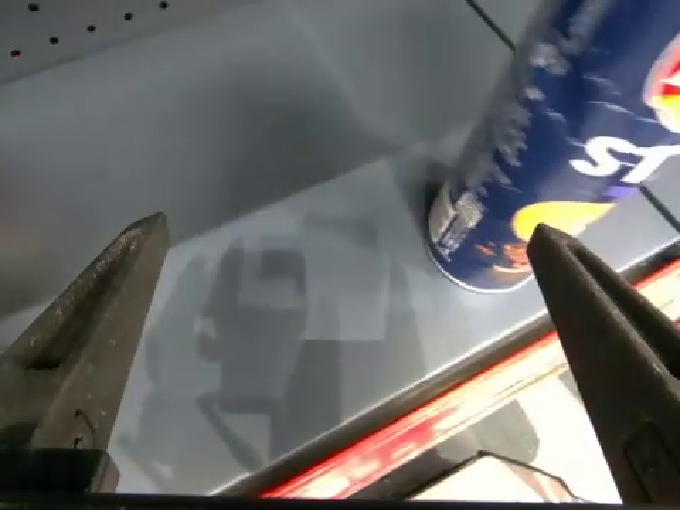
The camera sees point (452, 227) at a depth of 23 cm.
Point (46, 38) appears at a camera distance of 29 cm.
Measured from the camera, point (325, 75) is 31 cm away.
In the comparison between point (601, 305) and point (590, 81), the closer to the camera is point (601, 305).
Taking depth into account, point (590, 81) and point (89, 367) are 14 cm apart.
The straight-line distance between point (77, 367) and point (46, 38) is 30 cm.
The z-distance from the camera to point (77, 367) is 8 cm.
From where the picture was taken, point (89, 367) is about 8 cm away.
